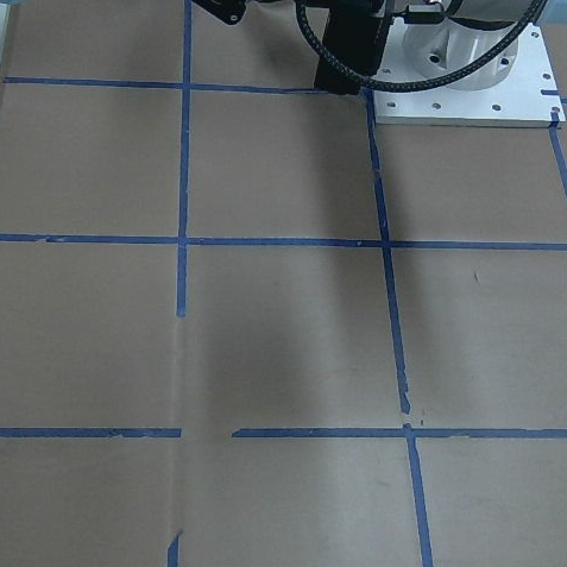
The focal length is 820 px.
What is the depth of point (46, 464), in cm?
82.9
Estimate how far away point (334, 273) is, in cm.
95.2
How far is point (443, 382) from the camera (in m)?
0.897
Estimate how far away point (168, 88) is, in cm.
108.8
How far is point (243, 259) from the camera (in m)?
0.956
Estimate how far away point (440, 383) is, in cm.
89.8
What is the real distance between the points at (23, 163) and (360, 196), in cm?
41.8
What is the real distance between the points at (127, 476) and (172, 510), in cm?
5.8
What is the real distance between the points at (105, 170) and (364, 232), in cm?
32.7
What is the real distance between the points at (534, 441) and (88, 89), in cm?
69.9
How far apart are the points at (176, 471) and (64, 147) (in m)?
0.446
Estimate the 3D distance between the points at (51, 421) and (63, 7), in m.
0.618
